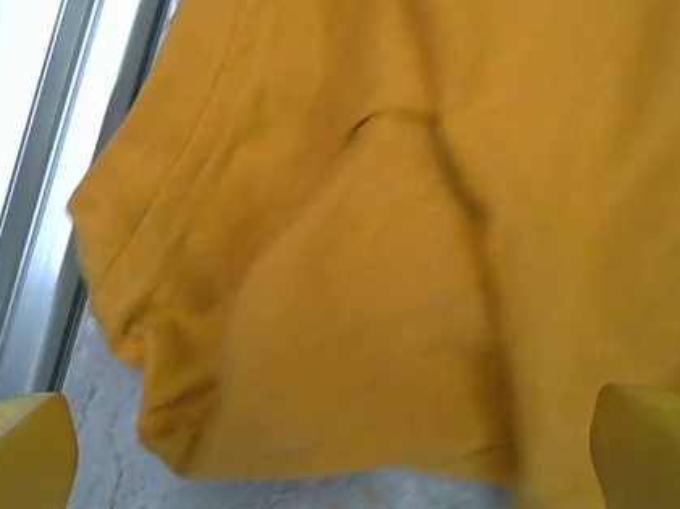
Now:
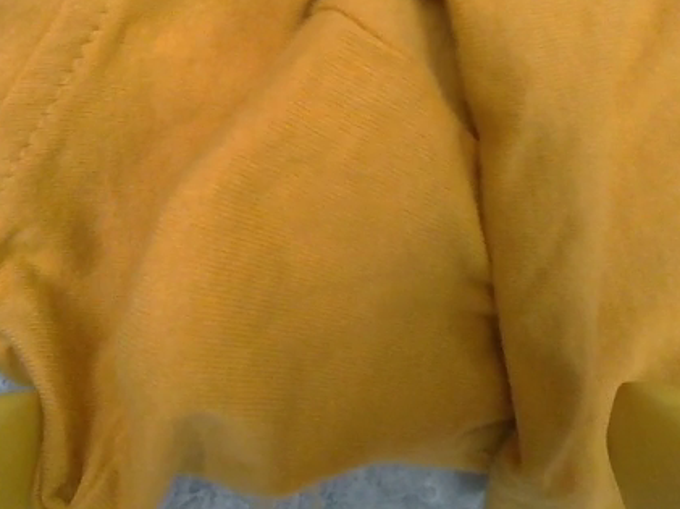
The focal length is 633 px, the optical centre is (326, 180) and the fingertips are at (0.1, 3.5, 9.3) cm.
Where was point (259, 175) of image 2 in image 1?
[317, 247]
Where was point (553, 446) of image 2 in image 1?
[549, 459]
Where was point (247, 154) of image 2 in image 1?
[310, 233]
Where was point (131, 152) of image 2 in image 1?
[236, 233]
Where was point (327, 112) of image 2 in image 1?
[363, 206]
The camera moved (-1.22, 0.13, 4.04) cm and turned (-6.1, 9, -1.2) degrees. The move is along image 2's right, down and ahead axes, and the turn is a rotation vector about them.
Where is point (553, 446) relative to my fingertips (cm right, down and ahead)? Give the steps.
In image 1: (549, 459)
Lens distortion: small
Corrected for the turn = (549, 459) rotated by (6.1, -9, 1.2) degrees = (431, 376)
Parallax in x = 431 - 553 = -122 px
Pixels from centre = 431 - 326 = 105 px
Depth = (focal length * move right - pixels from centre * move ahead) / parallax = (633 * (-1.22) - 105 * 4.04) / (-122) = (-772.26 - 424.2) / (-122) = -1196.46 / (-122) = 9.8 cm
Right of the camera = (x - centre x) * depth / focal length = (553 - 326) * 9.8 / 633 = 3.5 cm
Down from the camera = (y - centre y) * depth / focal length = (446 - 180) * 9.8 / 633 = 4.1 cm
Offset = (right, down, depth) - fingertips = (3.5, 4.1, 9.8) - (0.1, 3.5, 9.3) = (3.4, 0.6, 0.5) cm
Would the fingertips close on that exact spot? maybe
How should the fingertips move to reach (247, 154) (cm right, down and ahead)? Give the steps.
In image 1: (310, 233)
Lens distortion: small
Corrected for the turn = (310, 233) rotated by (6.1, -9, 1.2) degrees = (209, 164)
Parallax in x = 209 - 247 = -38 px
Pixels from centre = 209 - 326 = -117 px
Depth = (focal length * move right - pixels from centre * move ahead) / parallax = (633 * (-1.22) - (-117) * 4.04) / (-38) = (-772.26 - (-472.68)) / (-38) = -299.58 / (-38) = 7.9 cm
Right of the camera = (x - centre x) * depth / focal length = (247 - 326) * 7.9 / 633 = -1.0 cm
Down from the camera = (y - centre y) * depth / focal length = (154 - 180) * 7.9 / 633 = -0.3 cm
Offset = (right, down, depth) - fingertips = (-1.0, -0.3, 7.9) - (0.1, 3.5, 9.3) = (-1.1, -3.8, -1.4) cm
Would the fingertips close on that exact spot? no
